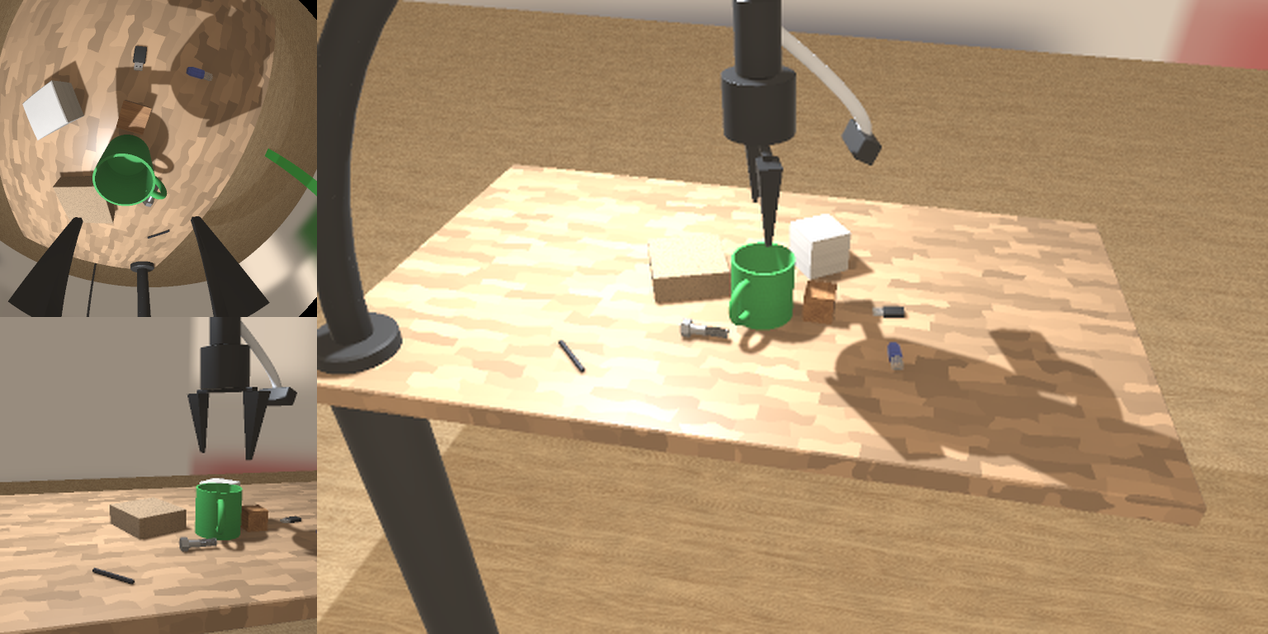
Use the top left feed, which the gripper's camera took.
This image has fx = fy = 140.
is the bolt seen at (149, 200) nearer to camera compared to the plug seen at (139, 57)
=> No.
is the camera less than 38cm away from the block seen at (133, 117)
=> Yes.
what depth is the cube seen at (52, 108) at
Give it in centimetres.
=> Roughly 12.1cm from the viewpoint.
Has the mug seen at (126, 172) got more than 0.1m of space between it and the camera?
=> Yes.
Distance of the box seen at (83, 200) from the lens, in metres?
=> The box seen at (83, 200) sits about 0.209m away.
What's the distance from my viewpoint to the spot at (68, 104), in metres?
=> Roughly 0.141m.
